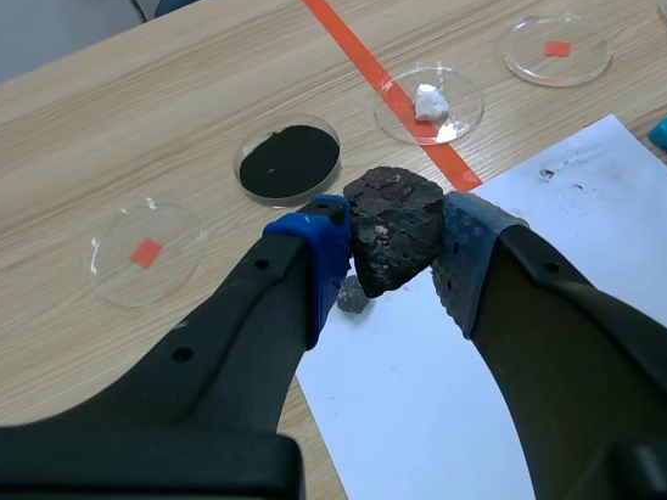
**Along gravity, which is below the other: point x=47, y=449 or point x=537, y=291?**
Point x=537, y=291.

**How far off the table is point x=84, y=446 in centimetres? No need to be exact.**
24 centimeters.

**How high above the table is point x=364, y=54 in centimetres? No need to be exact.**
0 centimeters.

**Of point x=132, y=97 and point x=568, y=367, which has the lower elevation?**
Point x=132, y=97.

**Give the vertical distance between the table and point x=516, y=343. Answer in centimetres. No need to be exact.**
19 centimeters.

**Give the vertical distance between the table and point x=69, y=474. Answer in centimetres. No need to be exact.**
25 centimeters.

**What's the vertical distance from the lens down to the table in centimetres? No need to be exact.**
29 centimeters.

